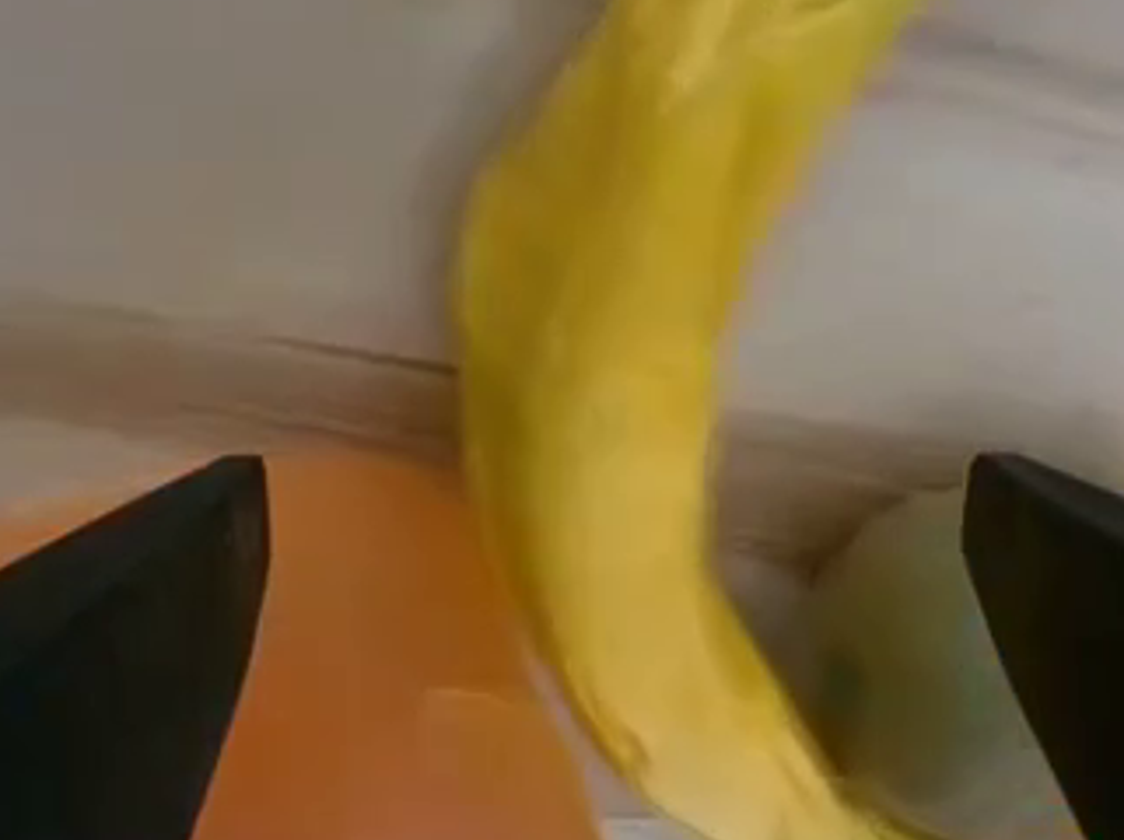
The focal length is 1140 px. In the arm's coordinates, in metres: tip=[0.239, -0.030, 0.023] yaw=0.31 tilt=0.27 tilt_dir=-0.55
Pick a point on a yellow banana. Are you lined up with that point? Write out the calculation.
Yellow banana: at (635, 187)
Spot straight below the gripper: (621, 473)
Gap right in the picture ≈ 0.002 m
Gap up in the picture ≈ 0.027 m
Picture right, in the arm's axes = (cos(yaw), sin(yaw)) = (cos(0.31), sin(0.31)) = (0.952, 0.305)
Picture up, in the arm's axes = (-sin(yaw), cos(yaw)) = (-0.305, 0.952)
Move = gap right * picture right + gap up * picture up = 0.002 * (0.952, 0.305) + 0.027 * (-0.305, 0.952) = (-0.006, 0.026) m
Target = tip + move = (0.239, -0.030) + (-0.006, 0.026) = (0.233, -0.004) m
Distance to move = sqrt((-0.006)^2 + 0.026^2) = 0.027 m
Lined up (within 0.02 m)? 0.027 >= 0.02, so no
